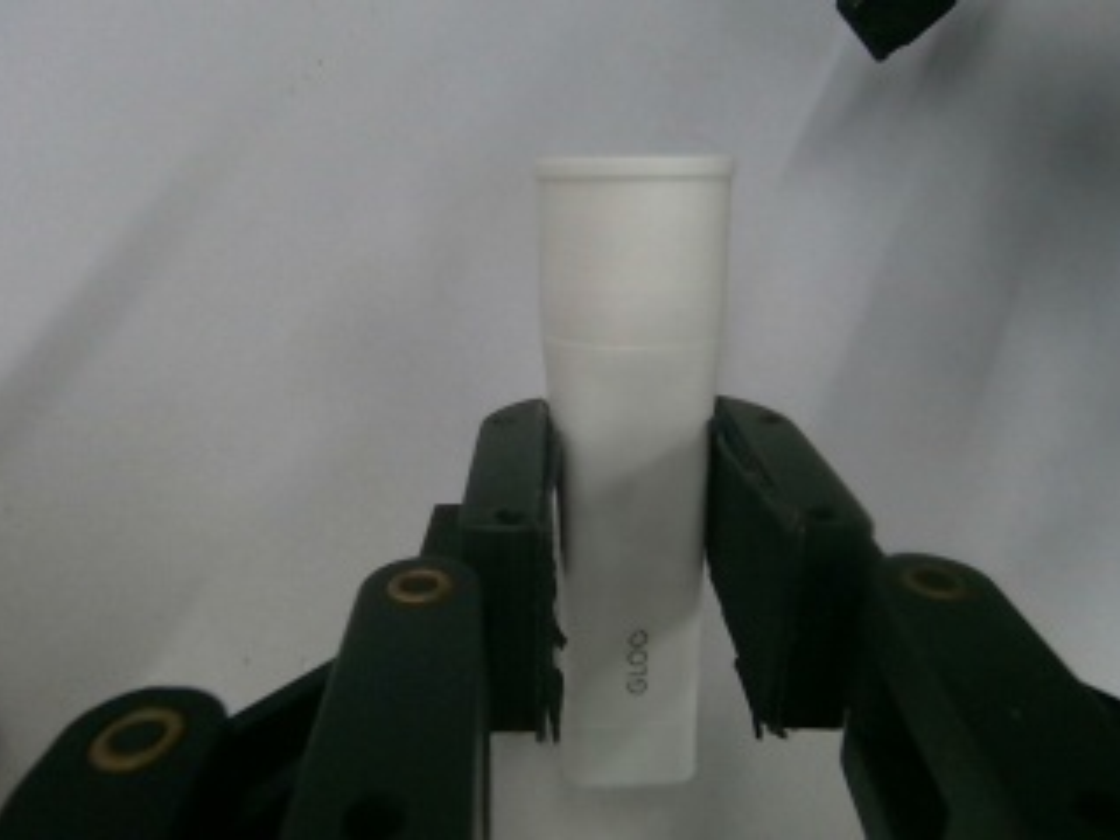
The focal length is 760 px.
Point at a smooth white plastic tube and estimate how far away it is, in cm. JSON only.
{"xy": [635, 211], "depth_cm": 8.4}
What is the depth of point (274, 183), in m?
0.160
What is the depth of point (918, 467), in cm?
14.8
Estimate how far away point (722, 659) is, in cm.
12.6
